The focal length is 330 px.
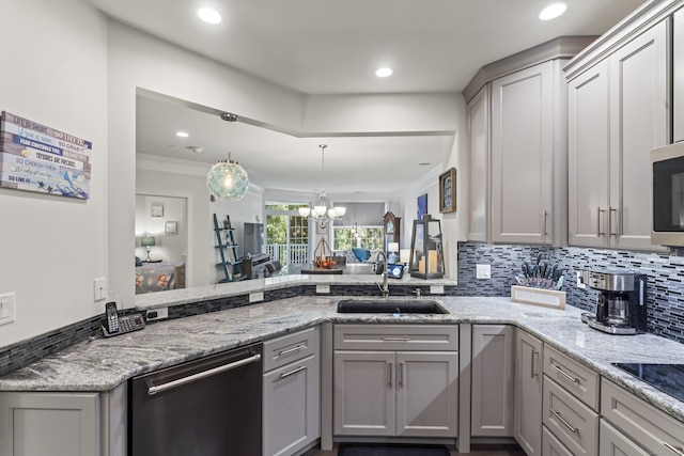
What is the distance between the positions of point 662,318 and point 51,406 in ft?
8.95

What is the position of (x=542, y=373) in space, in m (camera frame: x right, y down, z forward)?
(1.09, 0.79, 1.80)

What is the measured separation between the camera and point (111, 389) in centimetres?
121

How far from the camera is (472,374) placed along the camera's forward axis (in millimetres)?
2129

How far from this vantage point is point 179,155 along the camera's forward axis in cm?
495

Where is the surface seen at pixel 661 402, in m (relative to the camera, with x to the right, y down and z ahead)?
(1.02, 0.56, 1.06)

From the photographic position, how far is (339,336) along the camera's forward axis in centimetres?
216

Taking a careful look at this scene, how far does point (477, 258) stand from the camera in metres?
2.71

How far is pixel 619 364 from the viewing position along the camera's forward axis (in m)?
1.34

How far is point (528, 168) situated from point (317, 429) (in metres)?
2.17

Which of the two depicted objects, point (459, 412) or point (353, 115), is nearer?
point (459, 412)

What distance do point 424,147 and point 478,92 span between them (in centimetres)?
195

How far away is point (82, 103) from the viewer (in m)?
1.61

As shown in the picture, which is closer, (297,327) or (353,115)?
(297,327)

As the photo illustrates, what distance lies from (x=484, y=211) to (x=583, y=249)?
2.32 ft

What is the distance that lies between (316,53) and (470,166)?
1.44m

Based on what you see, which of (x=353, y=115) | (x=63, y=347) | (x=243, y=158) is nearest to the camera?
(x=63, y=347)

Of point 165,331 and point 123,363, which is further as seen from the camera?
point 165,331

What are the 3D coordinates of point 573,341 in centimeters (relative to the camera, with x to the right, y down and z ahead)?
(114, 56, 164)

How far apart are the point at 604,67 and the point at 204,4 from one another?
2056 millimetres

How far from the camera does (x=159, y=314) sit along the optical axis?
1972 mm

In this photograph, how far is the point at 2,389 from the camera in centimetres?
117

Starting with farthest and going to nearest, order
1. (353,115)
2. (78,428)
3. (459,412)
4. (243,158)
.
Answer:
(243,158)
(353,115)
(459,412)
(78,428)
